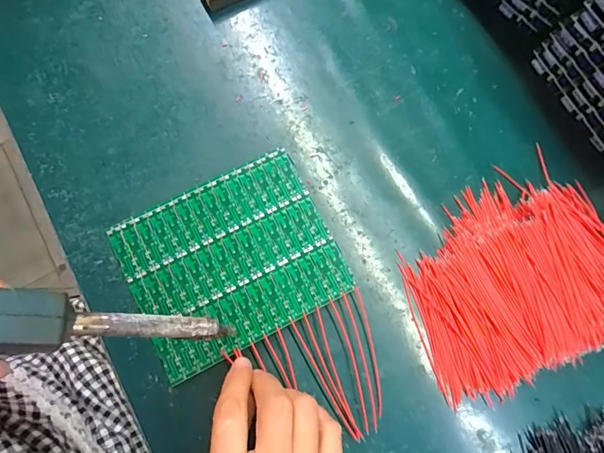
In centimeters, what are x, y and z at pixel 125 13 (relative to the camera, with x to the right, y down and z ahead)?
(-15.7, -19.0, 35.2)

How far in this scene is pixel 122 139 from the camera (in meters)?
0.329

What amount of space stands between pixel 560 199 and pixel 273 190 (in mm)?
224

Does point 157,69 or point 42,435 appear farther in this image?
point 157,69

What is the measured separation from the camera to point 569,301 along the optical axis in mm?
283

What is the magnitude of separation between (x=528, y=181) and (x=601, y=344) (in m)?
0.130

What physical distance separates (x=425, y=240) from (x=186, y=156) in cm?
20.5

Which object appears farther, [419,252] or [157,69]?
[157,69]

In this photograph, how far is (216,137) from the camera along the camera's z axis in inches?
12.99

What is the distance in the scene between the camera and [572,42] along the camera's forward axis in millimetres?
297

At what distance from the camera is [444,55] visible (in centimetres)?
34.6

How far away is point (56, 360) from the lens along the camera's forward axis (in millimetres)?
341

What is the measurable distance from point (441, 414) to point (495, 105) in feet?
0.831

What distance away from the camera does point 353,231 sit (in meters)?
0.315

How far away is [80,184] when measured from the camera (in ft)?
1.055

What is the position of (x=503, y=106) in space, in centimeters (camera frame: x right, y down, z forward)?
(17.3, -10.3, 33.8)

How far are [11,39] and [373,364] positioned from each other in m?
0.412

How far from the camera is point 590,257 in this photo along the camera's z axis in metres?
0.293

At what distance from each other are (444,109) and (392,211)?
10.2 cm

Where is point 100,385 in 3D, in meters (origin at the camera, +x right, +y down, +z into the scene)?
(-0.172, 0.136, 0.338)
